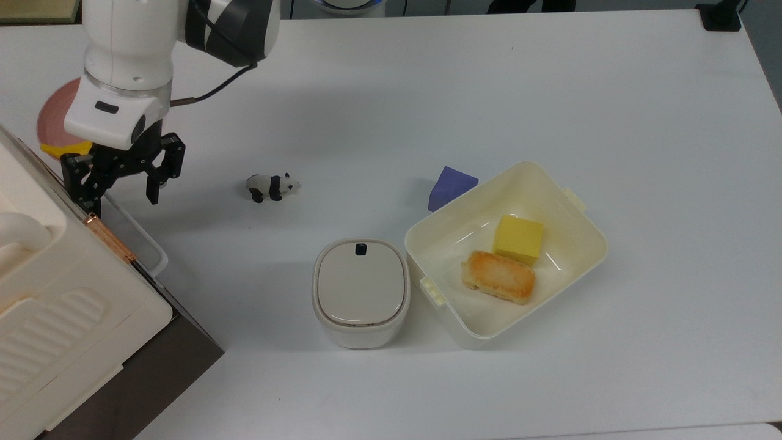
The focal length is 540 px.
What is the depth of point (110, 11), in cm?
49.6
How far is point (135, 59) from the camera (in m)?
0.534
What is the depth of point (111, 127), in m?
0.543
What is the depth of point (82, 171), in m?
0.631
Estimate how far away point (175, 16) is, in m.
0.532
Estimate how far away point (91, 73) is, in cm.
55.1
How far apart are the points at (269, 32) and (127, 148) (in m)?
0.196
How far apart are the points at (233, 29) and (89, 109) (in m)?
0.167
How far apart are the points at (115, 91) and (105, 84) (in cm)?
1.0
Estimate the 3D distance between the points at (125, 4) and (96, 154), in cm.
20.9
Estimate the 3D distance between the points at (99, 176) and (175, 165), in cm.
9.2
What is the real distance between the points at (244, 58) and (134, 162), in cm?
19.5
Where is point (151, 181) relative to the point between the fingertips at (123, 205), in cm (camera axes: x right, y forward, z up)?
3.5, 0.4, 3.1
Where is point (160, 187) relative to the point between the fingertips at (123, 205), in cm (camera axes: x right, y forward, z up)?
4.5, 1.2, 2.4
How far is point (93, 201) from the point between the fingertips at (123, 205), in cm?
5.4
